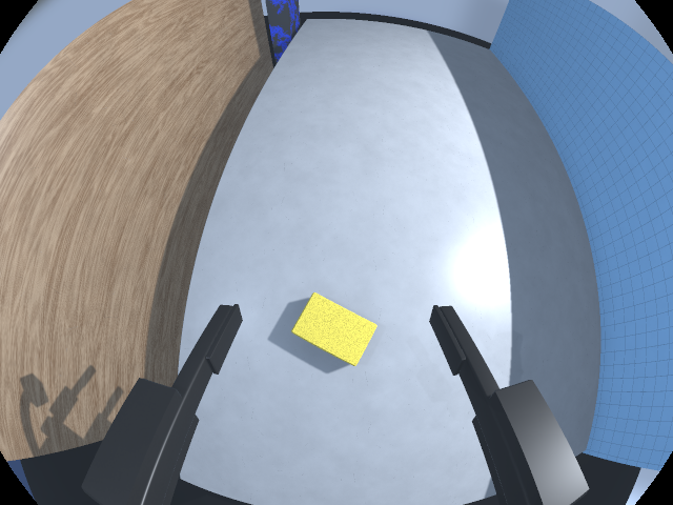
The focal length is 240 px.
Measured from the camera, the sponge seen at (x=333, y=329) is thirty-four centimetres away.
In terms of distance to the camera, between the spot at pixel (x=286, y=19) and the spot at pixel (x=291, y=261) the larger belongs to the spot at pixel (x=286, y=19).
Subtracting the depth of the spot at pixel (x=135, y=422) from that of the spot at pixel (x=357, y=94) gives fifty-three centimetres.
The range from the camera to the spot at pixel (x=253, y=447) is thirty centimetres.
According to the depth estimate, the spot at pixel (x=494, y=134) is fifty-four centimetres from the camera.
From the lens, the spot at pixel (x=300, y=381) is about thirty-five centimetres away.
